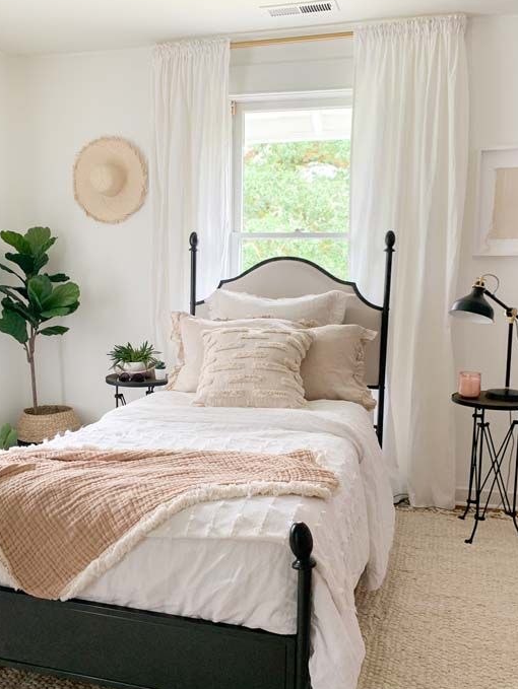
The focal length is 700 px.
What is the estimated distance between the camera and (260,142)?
166 inches

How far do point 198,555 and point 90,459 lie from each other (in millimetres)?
626

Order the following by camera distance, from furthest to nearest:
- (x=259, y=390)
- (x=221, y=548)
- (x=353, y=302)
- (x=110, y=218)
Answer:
(x=110, y=218), (x=353, y=302), (x=259, y=390), (x=221, y=548)

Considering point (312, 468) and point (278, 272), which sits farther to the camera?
point (278, 272)

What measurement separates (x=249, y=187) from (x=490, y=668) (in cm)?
296

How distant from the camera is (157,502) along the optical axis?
1.80m

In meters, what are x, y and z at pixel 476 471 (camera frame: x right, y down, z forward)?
(1.22, 0.71, 3.91)

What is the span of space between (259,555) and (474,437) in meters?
2.15

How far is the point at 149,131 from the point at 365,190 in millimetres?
1394

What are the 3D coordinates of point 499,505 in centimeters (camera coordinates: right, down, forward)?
(135, 91, 390)

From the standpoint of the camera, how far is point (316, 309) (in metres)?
3.54

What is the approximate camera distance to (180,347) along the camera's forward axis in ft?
11.6

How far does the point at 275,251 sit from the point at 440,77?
1.30 meters

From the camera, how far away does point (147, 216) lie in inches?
171

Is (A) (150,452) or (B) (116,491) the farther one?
(A) (150,452)

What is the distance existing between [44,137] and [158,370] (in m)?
1.70

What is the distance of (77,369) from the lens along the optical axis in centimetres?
459

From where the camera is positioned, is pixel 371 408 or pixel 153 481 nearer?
pixel 153 481

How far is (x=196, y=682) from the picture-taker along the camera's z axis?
1734 mm

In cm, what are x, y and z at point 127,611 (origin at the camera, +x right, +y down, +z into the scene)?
(-34, 69, 176)

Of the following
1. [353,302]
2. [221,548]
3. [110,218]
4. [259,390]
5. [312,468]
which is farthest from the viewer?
[110,218]

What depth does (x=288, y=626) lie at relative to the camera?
5.40ft

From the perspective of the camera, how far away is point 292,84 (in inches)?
159
